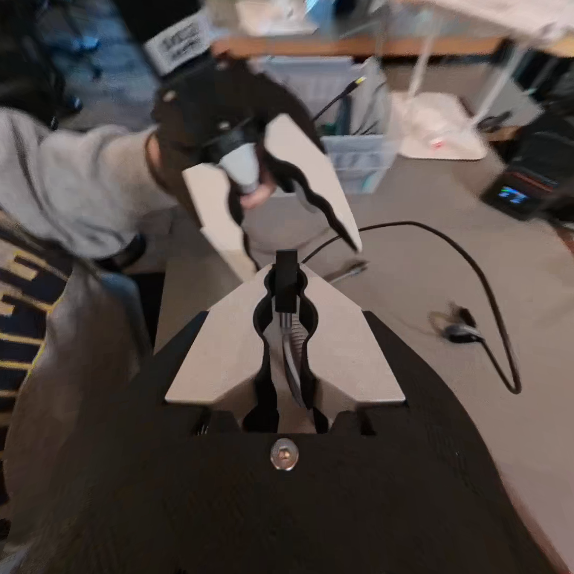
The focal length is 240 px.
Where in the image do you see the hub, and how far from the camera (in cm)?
[285, 285], 11.5 cm

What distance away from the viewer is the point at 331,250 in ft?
1.13

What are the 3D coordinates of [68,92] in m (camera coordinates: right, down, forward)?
(-1.661, -1.475, 1.827)

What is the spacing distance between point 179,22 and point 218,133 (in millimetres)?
51

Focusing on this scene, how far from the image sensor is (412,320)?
0.30 m

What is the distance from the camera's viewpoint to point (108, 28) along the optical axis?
236.8cm

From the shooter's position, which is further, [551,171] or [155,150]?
[551,171]

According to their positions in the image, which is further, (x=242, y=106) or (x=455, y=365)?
(x=455, y=365)

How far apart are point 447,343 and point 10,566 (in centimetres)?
52.2

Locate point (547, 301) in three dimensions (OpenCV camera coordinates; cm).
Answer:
(34.2, 1.9, 31.6)

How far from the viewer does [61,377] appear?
264mm

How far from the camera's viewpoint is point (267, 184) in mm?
203

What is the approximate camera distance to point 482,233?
36.6 cm

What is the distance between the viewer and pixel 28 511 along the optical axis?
9.58 inches

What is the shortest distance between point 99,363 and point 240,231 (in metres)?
0.29

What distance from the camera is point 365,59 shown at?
60.1 cm
